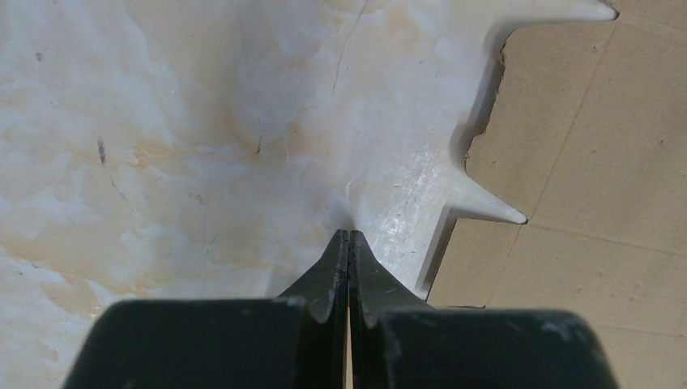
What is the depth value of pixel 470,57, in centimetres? About 13.6 centimetres.
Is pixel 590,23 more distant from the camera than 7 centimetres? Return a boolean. True
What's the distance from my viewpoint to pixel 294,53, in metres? About 0.126 metres.
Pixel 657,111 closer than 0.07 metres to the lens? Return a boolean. False
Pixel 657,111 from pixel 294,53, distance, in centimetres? About 16.2 centimetres.
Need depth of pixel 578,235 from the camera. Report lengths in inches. About 6.8 inches.
